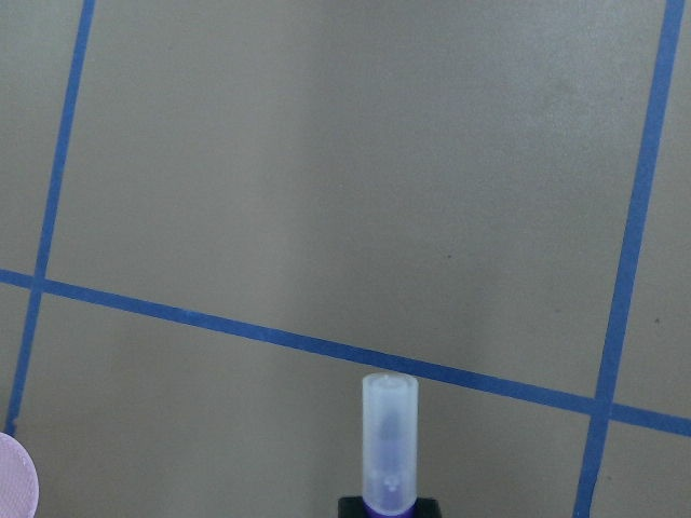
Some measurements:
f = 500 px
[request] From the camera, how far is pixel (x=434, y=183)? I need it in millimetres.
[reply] 325 mm
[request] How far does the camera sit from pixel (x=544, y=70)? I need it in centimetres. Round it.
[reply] 31 cm
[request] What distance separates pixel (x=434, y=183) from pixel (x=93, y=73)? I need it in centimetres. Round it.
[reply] 27 cm
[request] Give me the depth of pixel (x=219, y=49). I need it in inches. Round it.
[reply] 14 in
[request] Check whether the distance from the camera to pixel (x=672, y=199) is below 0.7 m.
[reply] yep
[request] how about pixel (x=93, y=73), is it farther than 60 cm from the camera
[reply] nope
